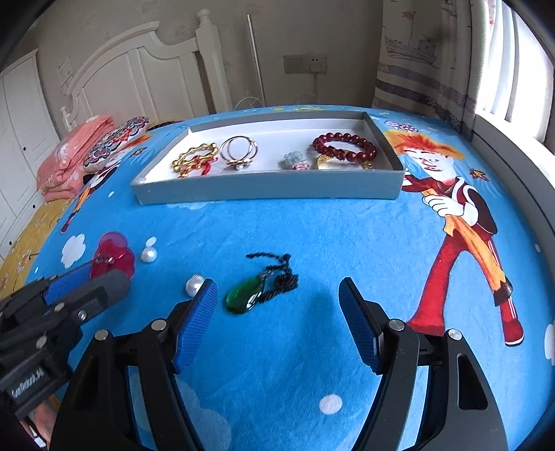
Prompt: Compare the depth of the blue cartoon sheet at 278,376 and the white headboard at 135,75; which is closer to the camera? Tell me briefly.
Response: The blue cartoon sheet, by the look of it.

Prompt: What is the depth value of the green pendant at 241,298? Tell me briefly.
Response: Around 5.3 in.

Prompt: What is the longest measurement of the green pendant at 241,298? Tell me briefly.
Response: Estimated 1.3 in.

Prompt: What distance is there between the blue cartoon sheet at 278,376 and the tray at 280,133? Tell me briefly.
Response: Best guess: 11.7 in.

